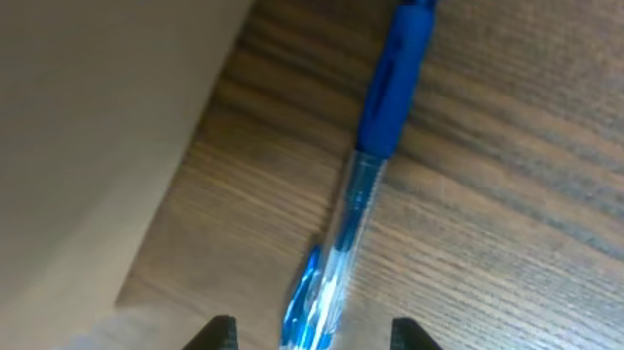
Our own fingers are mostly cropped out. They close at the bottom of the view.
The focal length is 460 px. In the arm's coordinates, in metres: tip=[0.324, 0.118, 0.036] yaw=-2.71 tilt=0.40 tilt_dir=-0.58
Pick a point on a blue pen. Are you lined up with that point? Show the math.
Blue pen: pixel (321, 291)
Going straight down, the gripper lands at: (348, 272)
Error right in the picture ≈ -0.008 m
Error up in the picture ≈ -0.006 m
Picture right, in the arm's axes = (cos(yaw), sin(yaw)) = (cos(-2.71), sin(-2.71)) = (-0.908, -0.418)
Picture up, in the arm's axes = (-sin(yaw), cos(yaw)) = (0.418, -0.908)
Move = error right · picture right + error up · picture up = -0.008 · (-0.908, -0.418) + (-0.006) · (0.418, -0.908) = (0.005, 0.009) m
Goal = tip + move = (0.324, 0.118) + (0.005, 0.009) = (0.329, 0.127) m
Distance to move = √(0.005² + 0.009²) = 0.010 m
Lined up (within 0.02 m)? 0.010 < 0.02, so yes
